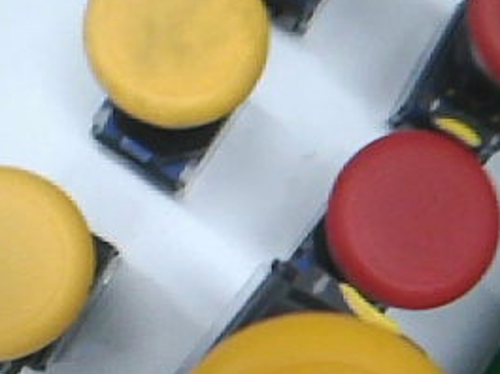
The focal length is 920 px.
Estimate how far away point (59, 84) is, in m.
0.262
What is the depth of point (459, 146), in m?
0.199
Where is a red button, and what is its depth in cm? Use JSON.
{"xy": [412, 214], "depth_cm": 19.5}
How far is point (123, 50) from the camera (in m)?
0.189
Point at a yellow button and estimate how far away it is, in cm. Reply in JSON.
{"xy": [176, 27], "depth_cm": 19.1}
